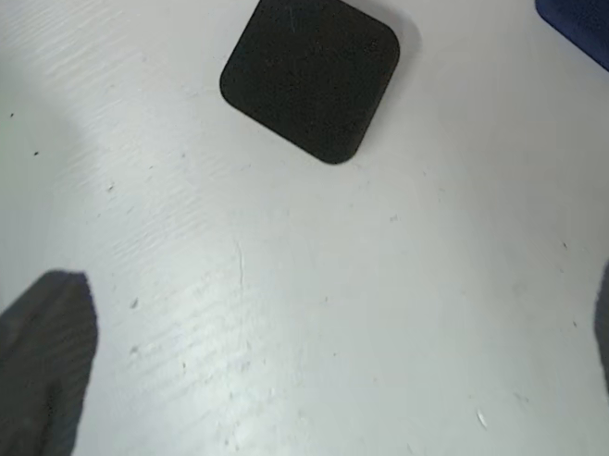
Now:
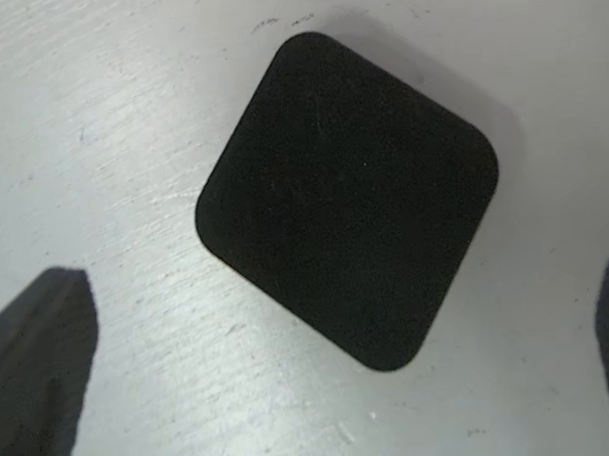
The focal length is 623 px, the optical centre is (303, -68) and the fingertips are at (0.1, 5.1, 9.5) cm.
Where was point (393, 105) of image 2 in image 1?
[336, 11]
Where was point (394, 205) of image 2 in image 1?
[339, 70]
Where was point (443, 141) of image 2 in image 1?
[367, 31]
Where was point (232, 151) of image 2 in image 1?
[241, 45]
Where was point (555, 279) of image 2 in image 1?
[441, 117]
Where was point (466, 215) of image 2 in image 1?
[383, 72]
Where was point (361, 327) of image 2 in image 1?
[320, 140]
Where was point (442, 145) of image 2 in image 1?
[366, 34]
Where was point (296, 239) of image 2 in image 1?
[280, 94]
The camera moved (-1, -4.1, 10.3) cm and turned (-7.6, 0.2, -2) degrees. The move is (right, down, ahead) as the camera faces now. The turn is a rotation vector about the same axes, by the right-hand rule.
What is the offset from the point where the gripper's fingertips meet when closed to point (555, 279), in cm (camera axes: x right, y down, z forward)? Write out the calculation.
Match in image 1: (441, 117)
Lens distortion: small
Without the rotation = (441, 117) rotated by (7.6, -0.2, 2) degrees = (430, 34)
Shift in y = 34 - 279 = -245 px
Pixels from centre = 34 - (-68) = 102 px
Depth = (focal length * move down - pixels from centre * move ahead) / shift = (623 * (-4.1) - 102 * 10.3) / (-245) = (-2554.3 - 1050.6) / (-245) = -3604.9 / (-245) = 14.7 cm
Right of the camera ≈ 5.9 cm
Down from the camera ≈ 7.6 cm
Offset = (right, down, depth) - fingertips = (5.9, 7.6, 14.7) - (0.1, 5.1, 9.5) = (5.8, 2.5, 5.2) cm
Is that point where the fingertips would close? no
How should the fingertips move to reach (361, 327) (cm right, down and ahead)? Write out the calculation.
Match in image 1: (320, 140)
Lens distortion: small
Without the rotation = (320, 140) rotated by (7.6, -0.2, 2) degrees = (312, 52)
Shift in y = 52 - 327 = -275 px
Pixels from centre = 52 - (-68) = 120 px
Depth = (focal length * move down - pixels from centre * move ahead) / shift = (623 * (-4.1) - 120 * 10.3) / (-275) = (-2554.3 - 1236) / (-275) = -3790.3 / (-275) = 13.8 cm
Right of the camera ≈ 1.2 cm
Down from the camera ≈ 8.2 cm
Offset = (right, down, depth) - fingertips = (1.2, 8.2, 13.8) - (0.1, 5.1, 9.5) = (1.1, 3.1, 4.3) cm
Is that point where the fingertips would close? no
